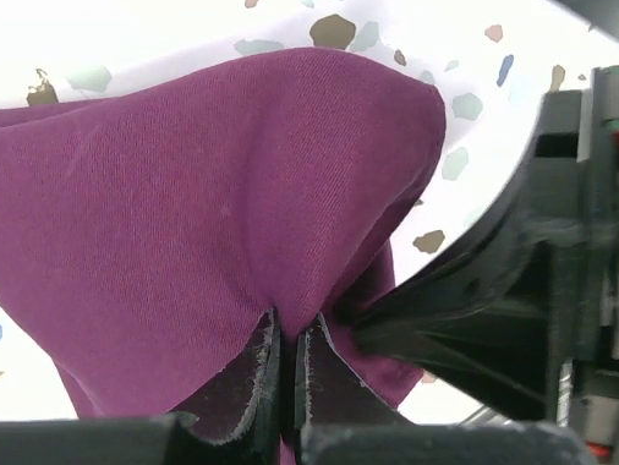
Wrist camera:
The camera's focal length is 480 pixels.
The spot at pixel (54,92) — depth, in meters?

0.199 meters.

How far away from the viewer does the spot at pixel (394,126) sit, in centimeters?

12.7 centimeters.

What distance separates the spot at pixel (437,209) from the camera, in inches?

10.6 inches.

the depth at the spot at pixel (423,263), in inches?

11.1 inches.

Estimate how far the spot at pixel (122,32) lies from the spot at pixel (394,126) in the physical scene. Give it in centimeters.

13.2 centimeters.

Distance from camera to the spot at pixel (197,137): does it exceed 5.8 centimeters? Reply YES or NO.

YES.

